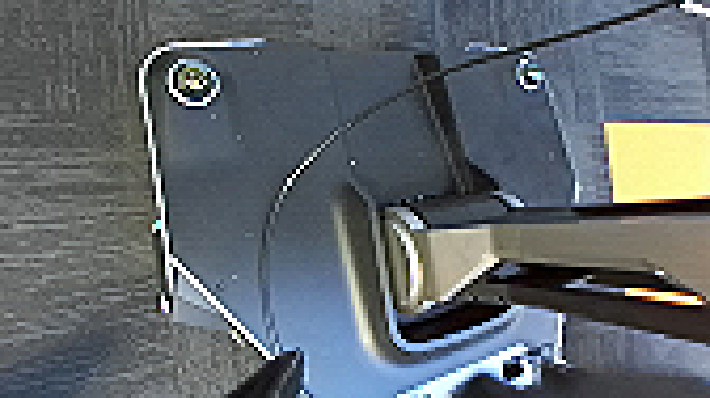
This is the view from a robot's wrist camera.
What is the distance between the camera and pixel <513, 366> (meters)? 0.535 m
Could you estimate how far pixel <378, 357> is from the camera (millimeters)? 449 mm
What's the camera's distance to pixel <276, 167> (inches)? 17.9 in
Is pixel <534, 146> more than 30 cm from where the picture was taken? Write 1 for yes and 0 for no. 1
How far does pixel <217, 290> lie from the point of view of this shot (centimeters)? 40.5 cm
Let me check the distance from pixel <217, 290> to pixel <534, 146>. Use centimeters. 54.5 cm
